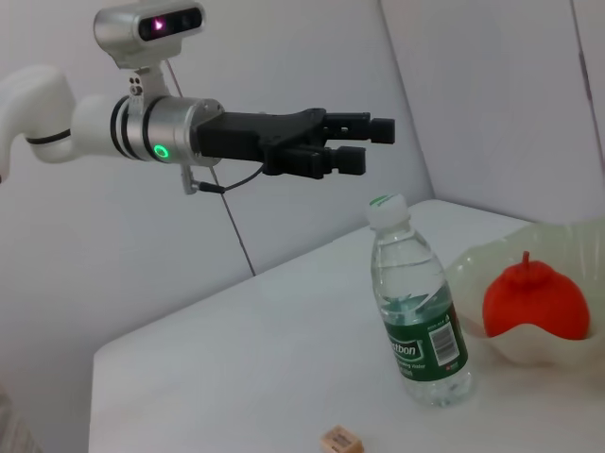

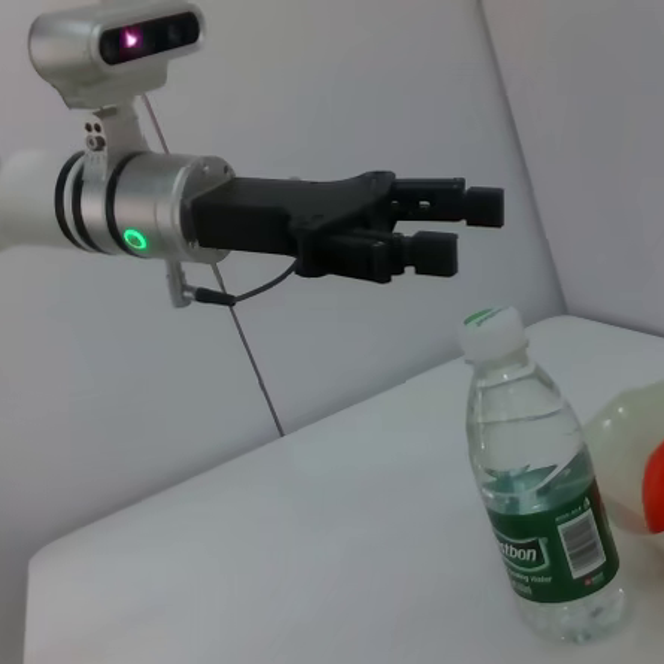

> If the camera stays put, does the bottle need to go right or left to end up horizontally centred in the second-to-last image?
left
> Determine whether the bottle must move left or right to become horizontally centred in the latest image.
left
